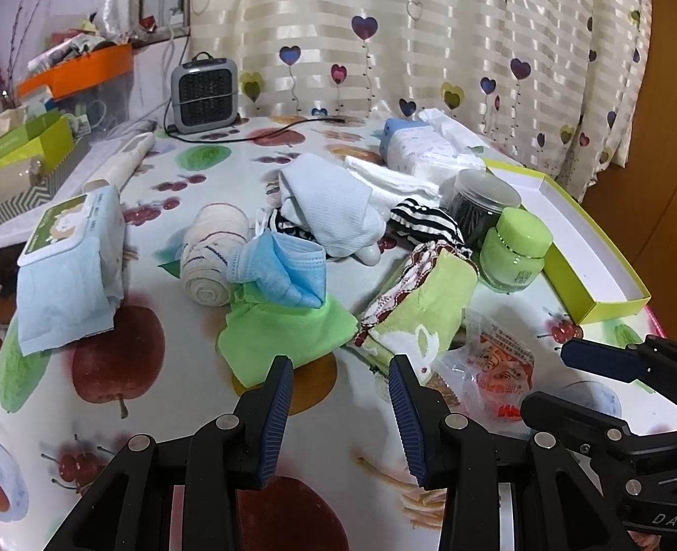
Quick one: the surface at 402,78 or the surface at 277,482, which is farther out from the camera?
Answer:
The surface at 402,78.
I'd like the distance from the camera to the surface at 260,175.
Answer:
~34.5 centimeters.
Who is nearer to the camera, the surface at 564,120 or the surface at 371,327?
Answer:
The surface at 371,327.
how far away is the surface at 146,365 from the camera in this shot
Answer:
~16.4 centimeters.
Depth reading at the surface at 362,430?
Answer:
~15.3 centimeters.
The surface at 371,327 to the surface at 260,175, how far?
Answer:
~26.1 centimeters.
